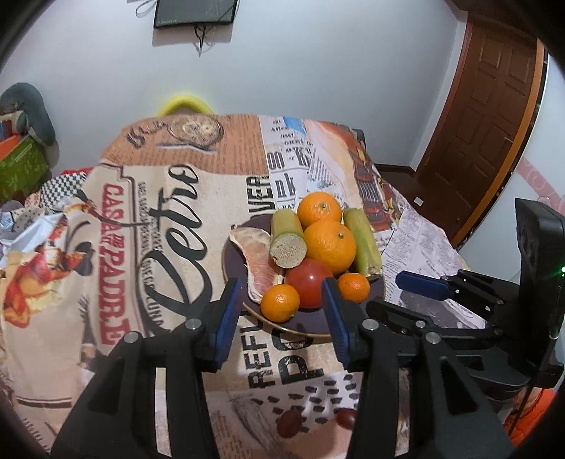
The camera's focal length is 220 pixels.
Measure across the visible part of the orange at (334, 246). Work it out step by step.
True size ≈ 6.3 cm
Endpoints: (306, 228), (353, 259)
Size in pixels = √((353 − 306)² + (259 − 228)²) = 56 px
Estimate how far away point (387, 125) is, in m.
1.489
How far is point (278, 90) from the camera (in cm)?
107.1
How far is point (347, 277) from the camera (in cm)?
21.2
